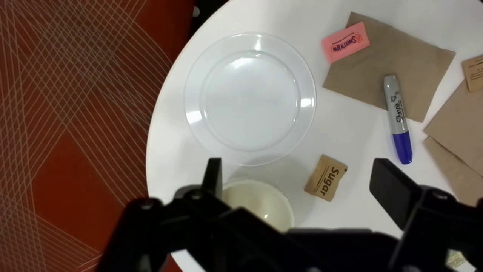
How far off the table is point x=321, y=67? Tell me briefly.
Its height is 0.0 centimeters.
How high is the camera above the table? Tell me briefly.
The camera is at 40.3 centimeters.
